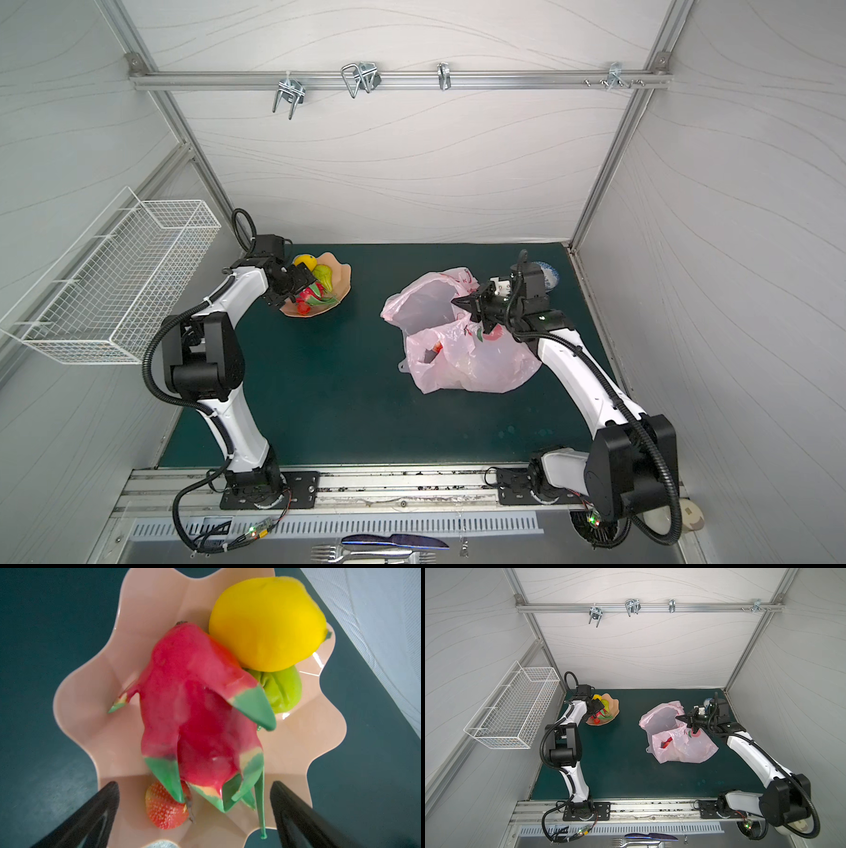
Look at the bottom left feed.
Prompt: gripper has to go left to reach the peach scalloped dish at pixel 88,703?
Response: yes

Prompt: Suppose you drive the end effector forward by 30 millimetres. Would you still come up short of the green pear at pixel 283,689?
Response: yes

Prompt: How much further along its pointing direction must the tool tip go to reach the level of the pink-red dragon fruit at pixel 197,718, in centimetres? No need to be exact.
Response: 2 centimetres

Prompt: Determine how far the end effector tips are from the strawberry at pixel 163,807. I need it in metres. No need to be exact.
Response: 0.04 metres

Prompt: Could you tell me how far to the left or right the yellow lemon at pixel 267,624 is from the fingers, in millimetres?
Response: right 48 millimetres

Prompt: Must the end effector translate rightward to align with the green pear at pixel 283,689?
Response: yes

